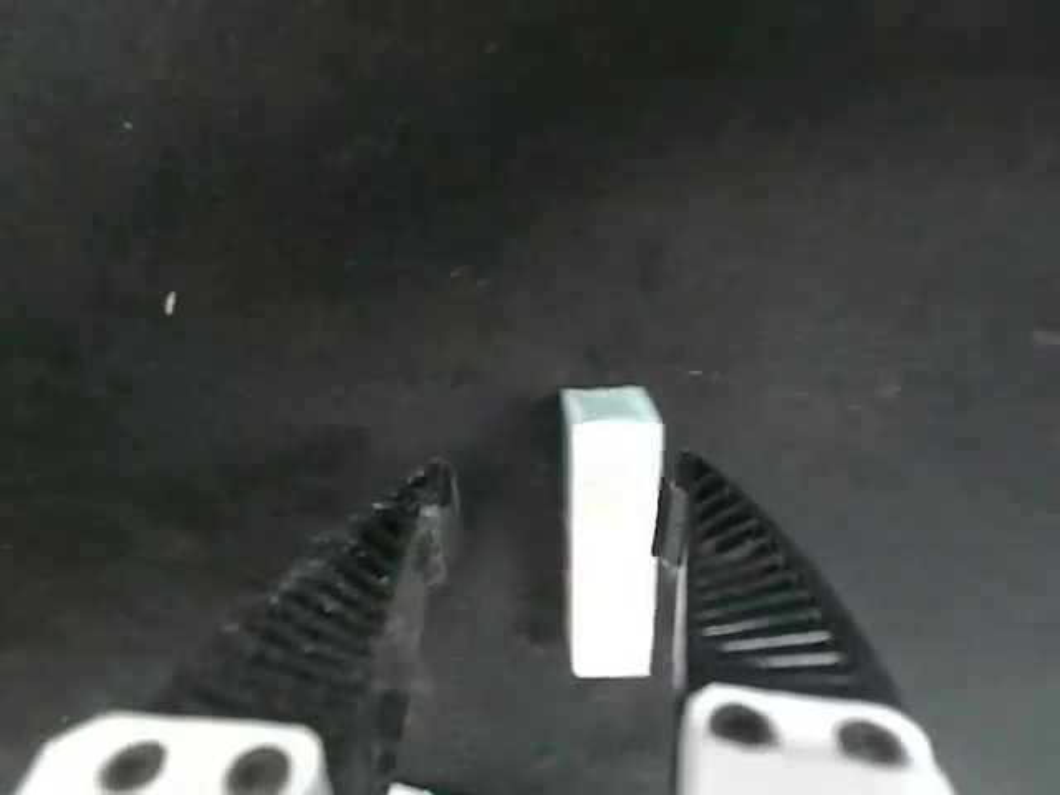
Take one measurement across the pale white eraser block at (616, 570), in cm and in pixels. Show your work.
Physical size ≈ 6.4 cm
Edges: (611, 388), (619, 678)
Size in pixels = sqrt((619 - 611)^2 + (678 - 388)^2) = 290 px
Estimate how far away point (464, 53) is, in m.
0.13
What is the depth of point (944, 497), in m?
0.17
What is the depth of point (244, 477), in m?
0.15
